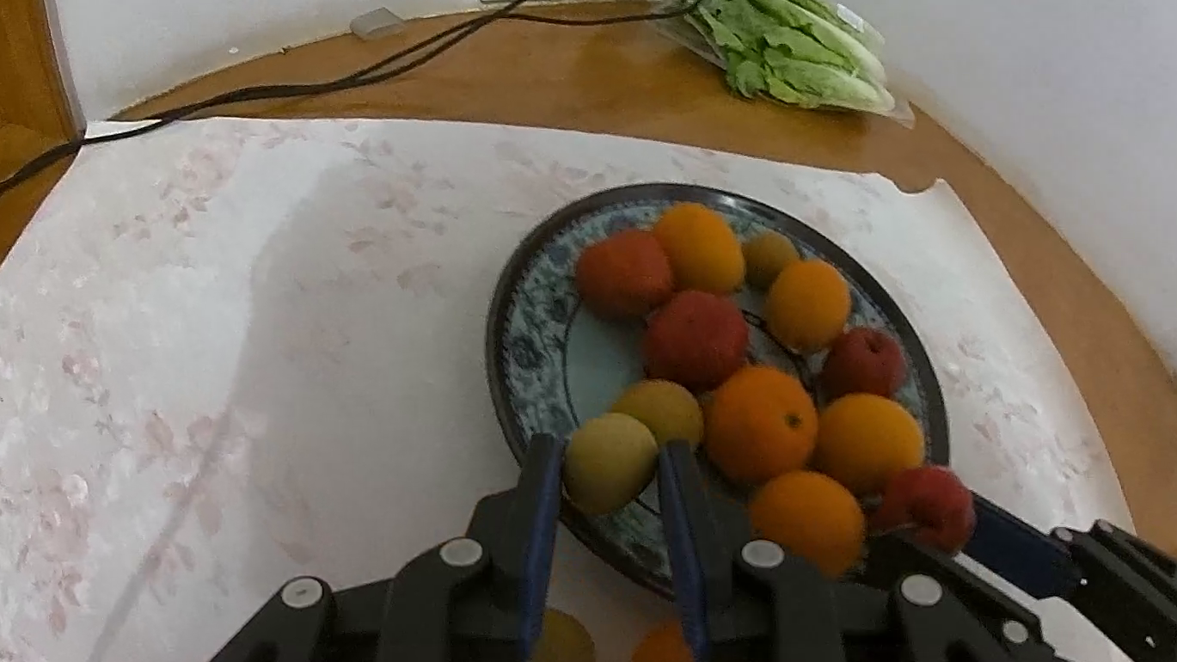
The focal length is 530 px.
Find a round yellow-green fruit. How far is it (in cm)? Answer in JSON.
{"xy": [609, 457], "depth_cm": 11.6}
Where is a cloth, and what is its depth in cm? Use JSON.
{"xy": [217, 383], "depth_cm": 13.8}
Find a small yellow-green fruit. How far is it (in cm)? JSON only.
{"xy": [561, 659], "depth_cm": 10.2}
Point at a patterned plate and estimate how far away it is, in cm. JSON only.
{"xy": [561, 364], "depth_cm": 16.8}
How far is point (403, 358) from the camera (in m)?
0.163
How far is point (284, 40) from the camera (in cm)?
28.9
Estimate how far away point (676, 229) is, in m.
0.187
